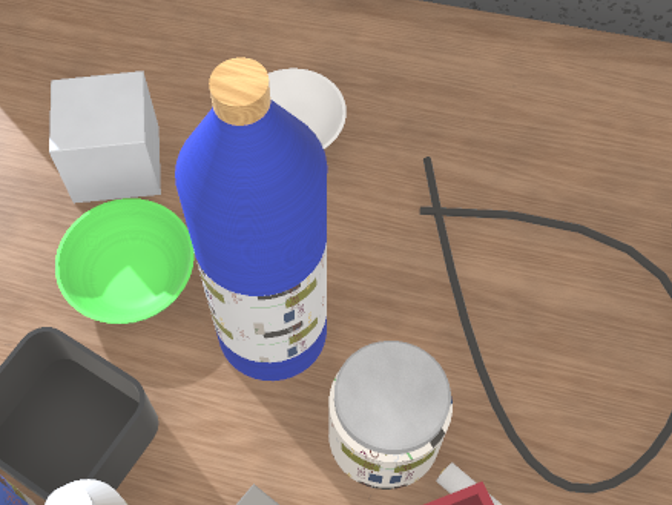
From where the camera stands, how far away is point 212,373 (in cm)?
71.9

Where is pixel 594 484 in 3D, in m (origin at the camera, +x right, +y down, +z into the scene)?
(0.187, 0.169, 0.676)

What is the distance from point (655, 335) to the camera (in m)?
0.739

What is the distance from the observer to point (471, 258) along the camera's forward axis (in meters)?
0.770

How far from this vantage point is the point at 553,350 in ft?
2.401

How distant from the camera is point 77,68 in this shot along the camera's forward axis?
86.2 cm

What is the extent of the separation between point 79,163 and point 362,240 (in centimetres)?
24.2

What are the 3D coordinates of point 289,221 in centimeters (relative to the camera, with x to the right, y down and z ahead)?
(-2.6, -1.7, 51.4)

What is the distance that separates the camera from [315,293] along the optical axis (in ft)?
2.038

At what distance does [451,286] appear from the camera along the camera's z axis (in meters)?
0.752

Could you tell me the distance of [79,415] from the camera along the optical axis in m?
0.698
